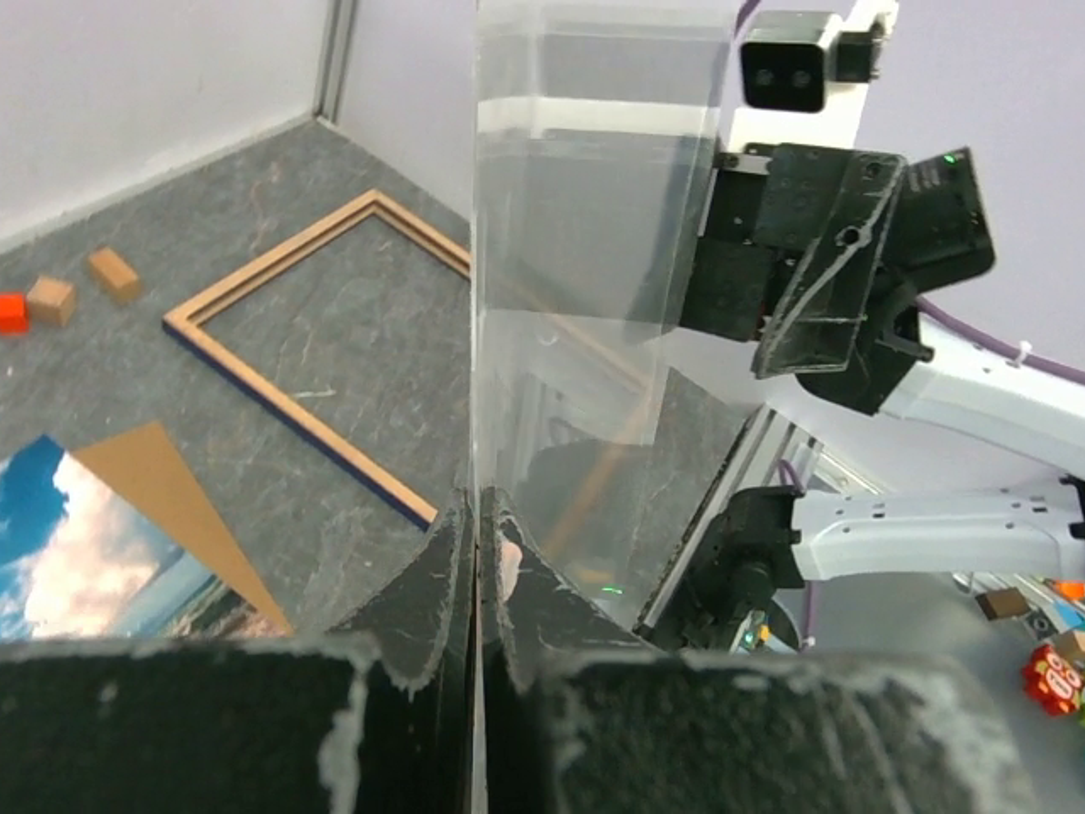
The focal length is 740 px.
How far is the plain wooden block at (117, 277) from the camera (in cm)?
72.8
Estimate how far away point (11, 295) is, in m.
0.655
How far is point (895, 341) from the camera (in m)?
0.435
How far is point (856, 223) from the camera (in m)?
0.328
